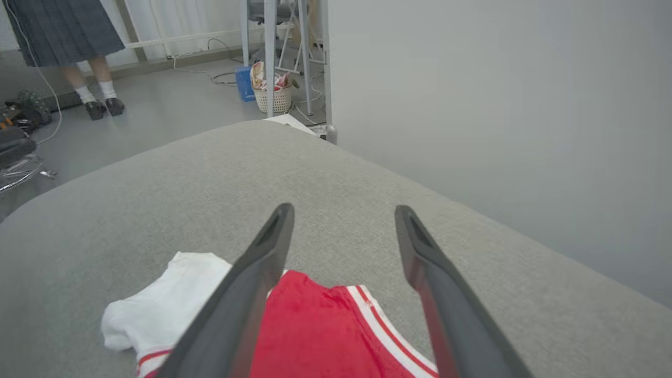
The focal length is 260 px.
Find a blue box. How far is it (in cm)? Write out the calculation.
Location: (245, 92)
Edge pixels: (242, 67), (247, 101)
Size in the image = √((247 − 242)² + (101 − 67)²) = 34 px
Real size ≈ 21.4 cm
Distance = focal length × real size / size in the image = 260 × 21.4 / 34 = 163.6 cm
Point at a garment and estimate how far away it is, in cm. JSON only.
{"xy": [69, 30], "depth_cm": 125.8}
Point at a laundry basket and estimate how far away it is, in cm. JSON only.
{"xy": [281, 95], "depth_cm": 147.9}
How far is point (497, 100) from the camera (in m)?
0.430
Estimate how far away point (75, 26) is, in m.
1.255
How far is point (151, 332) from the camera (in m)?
0.191
